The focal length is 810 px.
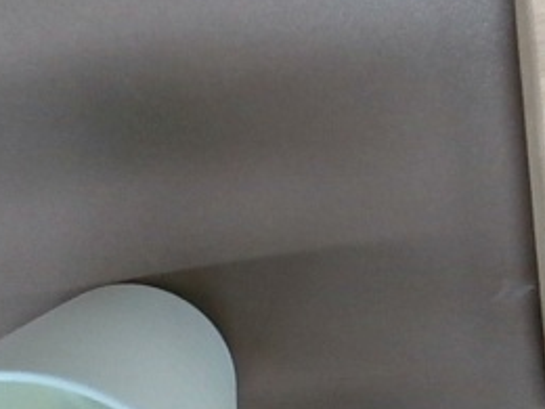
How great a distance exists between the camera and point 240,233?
21.8 cm

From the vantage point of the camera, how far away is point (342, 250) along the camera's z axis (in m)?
0.216

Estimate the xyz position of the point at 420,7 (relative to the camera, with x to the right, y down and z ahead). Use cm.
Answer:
(3.7, -4.8, 20.2)

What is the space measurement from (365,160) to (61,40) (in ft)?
0.272

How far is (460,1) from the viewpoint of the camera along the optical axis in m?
0.200

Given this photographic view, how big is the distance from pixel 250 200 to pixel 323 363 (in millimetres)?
50

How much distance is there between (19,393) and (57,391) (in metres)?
0.014

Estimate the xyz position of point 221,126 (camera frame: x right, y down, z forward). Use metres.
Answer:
(-0.013, -0.020, 0.212)

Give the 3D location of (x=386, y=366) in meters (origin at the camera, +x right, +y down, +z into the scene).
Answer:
(0.032, 0.045, 0.222)

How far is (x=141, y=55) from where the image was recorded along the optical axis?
0.210m

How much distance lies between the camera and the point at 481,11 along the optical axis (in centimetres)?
20.1

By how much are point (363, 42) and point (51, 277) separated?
105 mm

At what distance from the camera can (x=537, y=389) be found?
0.722ft

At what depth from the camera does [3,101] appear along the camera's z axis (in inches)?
8.47

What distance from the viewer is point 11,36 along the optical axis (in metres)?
0.211

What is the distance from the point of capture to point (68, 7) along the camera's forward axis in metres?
0.209

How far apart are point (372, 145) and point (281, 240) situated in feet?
0.113

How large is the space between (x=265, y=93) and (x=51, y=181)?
0.062 meters
